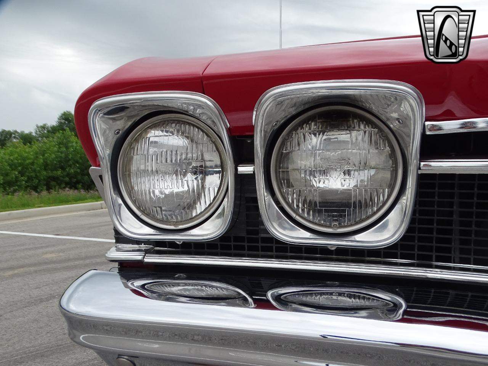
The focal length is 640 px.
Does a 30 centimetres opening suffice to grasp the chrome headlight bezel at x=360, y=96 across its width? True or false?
true
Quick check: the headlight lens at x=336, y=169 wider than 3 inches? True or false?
true
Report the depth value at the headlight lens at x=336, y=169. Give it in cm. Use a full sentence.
The headlight lens at x=336, y=169 lies at roughly 74.1 centimetres from the camera.
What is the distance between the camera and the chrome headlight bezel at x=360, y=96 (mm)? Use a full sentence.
The chrome headlight bezel at x=360, y=96 has a depth from the camera of 690 millimetres.
